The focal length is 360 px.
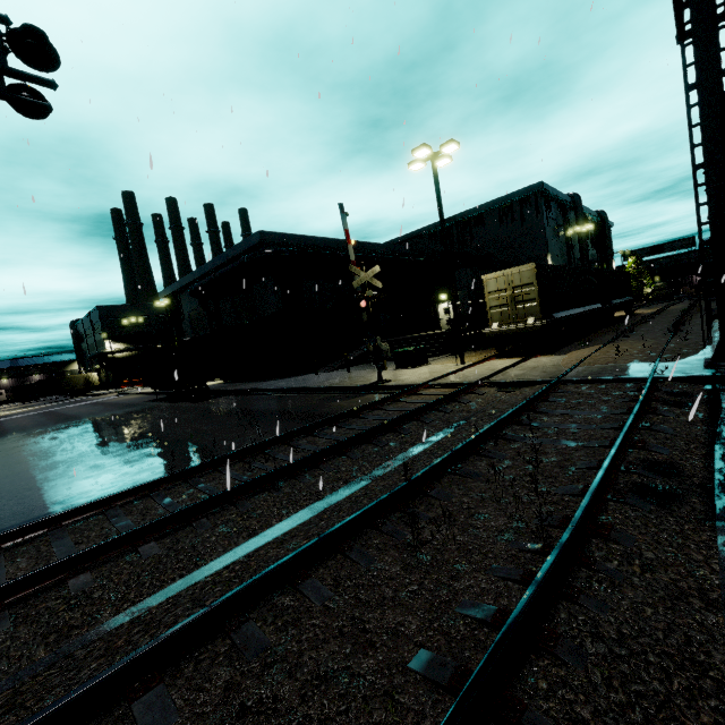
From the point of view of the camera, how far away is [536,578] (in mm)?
2824

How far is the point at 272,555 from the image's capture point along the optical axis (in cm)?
421

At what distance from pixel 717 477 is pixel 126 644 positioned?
6.65 metres

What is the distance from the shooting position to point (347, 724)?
7.22 ft

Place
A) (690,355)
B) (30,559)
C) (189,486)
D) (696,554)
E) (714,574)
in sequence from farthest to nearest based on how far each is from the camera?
(690,355) → (189,486) → (30,559) → (696,554) → (714,574)

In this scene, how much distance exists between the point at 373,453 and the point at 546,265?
14.9 metres

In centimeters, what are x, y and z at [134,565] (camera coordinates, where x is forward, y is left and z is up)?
(442, 278, -248)

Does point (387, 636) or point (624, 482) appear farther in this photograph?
point (624, 482)

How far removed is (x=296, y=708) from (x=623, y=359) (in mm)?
13065

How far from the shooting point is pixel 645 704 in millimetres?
2092

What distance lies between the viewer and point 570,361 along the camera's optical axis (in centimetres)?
1284

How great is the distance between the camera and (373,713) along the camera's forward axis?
2242 mm

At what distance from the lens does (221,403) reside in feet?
65.1

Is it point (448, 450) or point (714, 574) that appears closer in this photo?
point (714, 574)

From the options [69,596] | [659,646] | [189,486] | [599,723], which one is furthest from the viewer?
[189,486]

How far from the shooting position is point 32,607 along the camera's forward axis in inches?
153

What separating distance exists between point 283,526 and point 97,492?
216 inches

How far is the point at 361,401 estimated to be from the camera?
13539 mm

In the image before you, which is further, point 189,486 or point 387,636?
point 189,486

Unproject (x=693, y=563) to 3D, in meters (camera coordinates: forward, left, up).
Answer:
(3.12, -2.85, -1.73)

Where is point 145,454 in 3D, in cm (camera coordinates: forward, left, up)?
(1066, 638, -272)

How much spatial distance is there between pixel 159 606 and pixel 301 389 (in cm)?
1518

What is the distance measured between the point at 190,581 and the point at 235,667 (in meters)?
1.68
